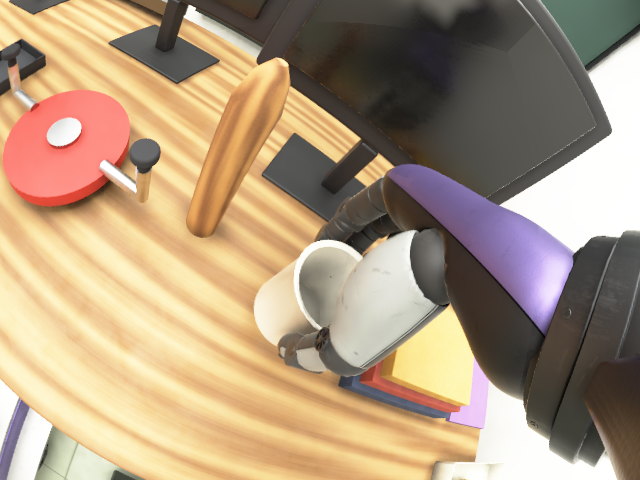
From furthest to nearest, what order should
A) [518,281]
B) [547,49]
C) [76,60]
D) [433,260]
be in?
[76,60], [547,49], [433,260], [518,281]

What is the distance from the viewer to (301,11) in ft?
0.951

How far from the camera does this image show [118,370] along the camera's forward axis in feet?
0.769

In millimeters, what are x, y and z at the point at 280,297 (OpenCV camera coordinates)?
(-37, 54, 255)

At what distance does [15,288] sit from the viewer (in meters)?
0.186

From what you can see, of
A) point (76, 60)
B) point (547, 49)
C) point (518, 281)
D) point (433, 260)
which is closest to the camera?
point (518, 281)

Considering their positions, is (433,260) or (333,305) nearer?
(433,260)

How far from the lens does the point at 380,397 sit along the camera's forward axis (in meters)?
0.371

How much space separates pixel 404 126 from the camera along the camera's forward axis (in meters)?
0.377

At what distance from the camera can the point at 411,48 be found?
0.286 meters

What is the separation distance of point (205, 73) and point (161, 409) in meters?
0.627

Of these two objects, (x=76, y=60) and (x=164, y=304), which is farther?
(x=76, y=60)

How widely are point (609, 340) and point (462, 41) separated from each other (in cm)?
36.5

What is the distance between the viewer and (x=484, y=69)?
270 mm

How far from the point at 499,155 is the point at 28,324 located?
0.679 m

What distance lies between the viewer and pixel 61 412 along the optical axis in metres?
0.169

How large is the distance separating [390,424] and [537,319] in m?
0.441

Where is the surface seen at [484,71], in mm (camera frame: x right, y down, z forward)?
(216, -221, 272)

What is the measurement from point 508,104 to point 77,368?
0.637 m

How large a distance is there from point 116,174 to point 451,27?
1.500 feet

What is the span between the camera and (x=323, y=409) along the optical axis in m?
0.350

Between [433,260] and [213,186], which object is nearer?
[433,260]

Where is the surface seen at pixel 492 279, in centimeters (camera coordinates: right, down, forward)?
(6.1, 1.4, 8.4)
